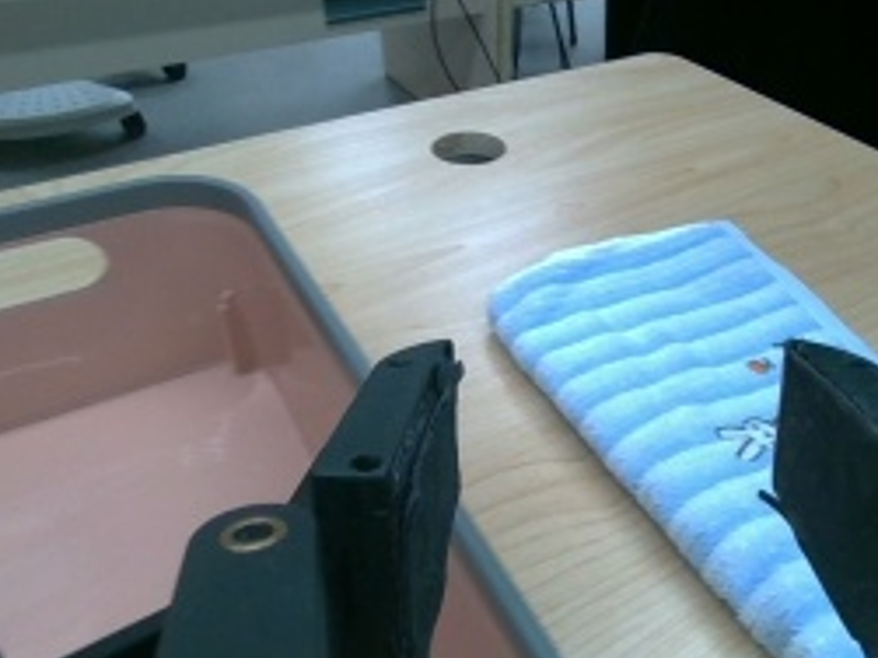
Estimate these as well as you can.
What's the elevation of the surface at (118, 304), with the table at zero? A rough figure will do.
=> roughly 44 mm
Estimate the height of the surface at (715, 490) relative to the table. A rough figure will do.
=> roughly 21 mm
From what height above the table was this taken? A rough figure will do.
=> roughly 226 mm
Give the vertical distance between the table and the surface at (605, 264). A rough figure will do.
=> roughly 23 mm
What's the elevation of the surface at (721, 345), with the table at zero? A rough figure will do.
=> roughly 16 mm
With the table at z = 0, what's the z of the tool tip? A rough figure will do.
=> roughly 148 mm
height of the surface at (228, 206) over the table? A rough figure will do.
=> roughly 82 mm
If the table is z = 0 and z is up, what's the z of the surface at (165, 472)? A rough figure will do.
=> roughly 0 mm
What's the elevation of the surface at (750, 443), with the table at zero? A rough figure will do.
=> roughly 16 mm
